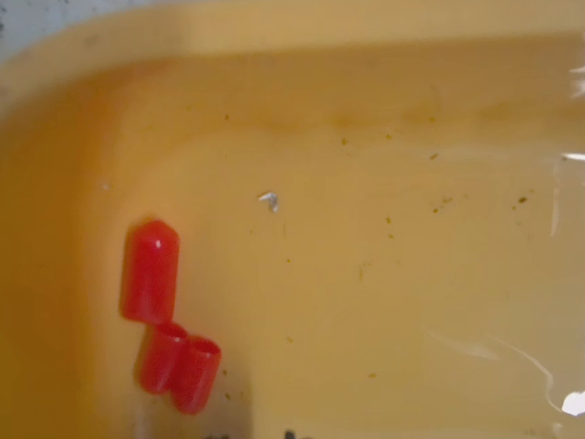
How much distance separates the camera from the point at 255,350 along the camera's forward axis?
4.42 inches

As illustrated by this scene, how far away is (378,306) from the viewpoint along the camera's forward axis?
0.366 feet

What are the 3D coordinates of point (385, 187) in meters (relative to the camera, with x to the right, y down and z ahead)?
(0.021, -0.007, 0.107)

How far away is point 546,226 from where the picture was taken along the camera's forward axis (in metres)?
0.109

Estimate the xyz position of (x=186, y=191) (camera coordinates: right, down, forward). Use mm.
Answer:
(-26, -6, 105)

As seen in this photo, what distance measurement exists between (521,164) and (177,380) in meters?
0.091

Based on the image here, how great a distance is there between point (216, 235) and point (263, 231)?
1.1cm

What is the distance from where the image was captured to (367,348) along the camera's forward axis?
4.46 inches

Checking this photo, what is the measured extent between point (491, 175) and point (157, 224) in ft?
0.252

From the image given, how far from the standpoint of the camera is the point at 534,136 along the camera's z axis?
10.6 cm

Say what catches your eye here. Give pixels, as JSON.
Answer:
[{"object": "yellow box", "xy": [352, 11]}]

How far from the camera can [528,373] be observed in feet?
0.376

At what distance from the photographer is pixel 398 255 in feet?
0.360

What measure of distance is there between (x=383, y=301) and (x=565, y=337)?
41mm

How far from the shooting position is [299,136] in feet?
0.341
